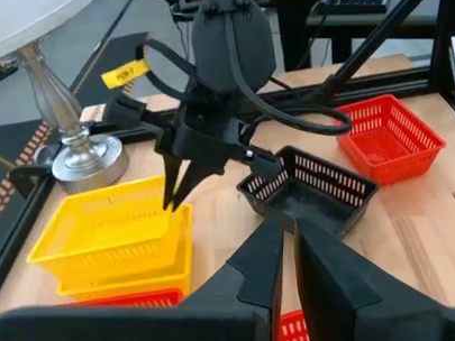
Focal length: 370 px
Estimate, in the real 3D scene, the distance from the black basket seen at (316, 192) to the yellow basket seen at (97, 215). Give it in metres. 0.305 metres
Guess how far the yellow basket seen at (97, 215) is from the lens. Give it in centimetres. 48.3 centimetres
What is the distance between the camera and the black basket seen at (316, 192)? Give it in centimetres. 53.2 centimetres
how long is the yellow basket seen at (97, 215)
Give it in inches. 6.9 inches
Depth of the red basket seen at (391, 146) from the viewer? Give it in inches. 22.9 inches
